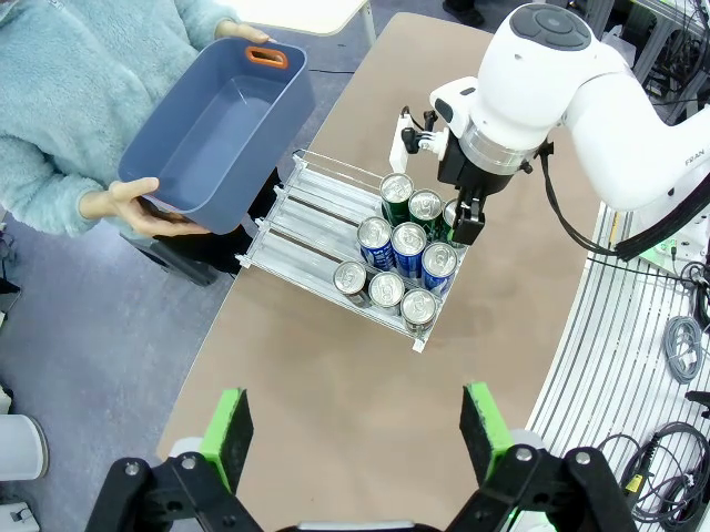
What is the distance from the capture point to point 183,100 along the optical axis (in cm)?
56.4

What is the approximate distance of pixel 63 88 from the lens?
1.377ft

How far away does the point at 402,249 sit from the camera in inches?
22.46

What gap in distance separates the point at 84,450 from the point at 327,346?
1.808m

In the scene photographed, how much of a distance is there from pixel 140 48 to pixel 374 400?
0.701m

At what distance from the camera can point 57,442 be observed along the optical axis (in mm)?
1607

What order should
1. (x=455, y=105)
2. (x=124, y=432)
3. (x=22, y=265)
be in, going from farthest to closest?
(x=22, y=265) → (x=124, y=432) → (x=455, y=105)

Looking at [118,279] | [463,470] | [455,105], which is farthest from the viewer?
[118,279]

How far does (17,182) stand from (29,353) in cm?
206.8

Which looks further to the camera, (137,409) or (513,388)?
(137,409)

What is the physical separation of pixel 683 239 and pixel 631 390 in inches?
14.34

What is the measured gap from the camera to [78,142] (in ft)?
1.617

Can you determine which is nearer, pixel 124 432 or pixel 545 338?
pixel 545 338

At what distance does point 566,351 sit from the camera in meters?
0.743

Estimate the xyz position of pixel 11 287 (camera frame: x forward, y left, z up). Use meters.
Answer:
(1.803, 2.137, -0.115)

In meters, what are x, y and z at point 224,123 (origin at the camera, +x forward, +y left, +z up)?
(0.606, 0.219, 0.241)

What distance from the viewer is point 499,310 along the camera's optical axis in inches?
26.12

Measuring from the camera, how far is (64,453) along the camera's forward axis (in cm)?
158.2

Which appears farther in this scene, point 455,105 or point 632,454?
point 632,454

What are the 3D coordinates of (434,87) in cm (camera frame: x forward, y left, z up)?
(80.5, -17.0, 40.0)

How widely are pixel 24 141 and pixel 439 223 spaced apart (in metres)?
0.675

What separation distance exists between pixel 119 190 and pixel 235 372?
1.307 feet

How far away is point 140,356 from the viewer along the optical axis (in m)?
1.679
